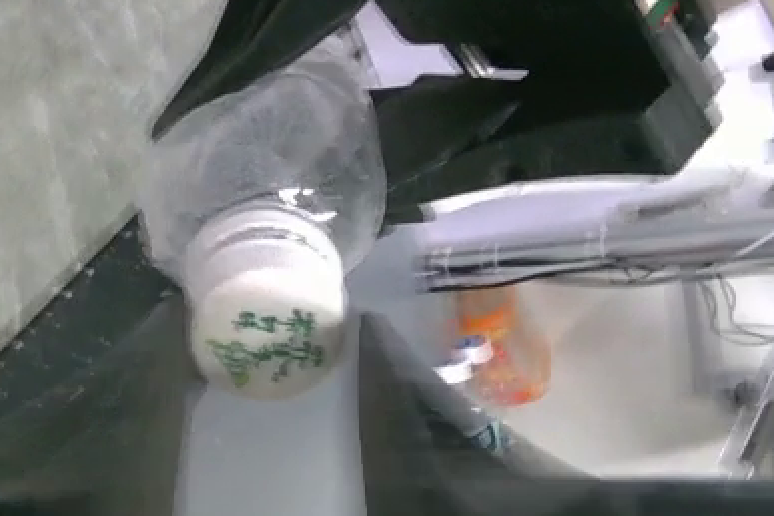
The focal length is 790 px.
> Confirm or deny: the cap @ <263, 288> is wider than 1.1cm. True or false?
true
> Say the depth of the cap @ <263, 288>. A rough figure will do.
14cm
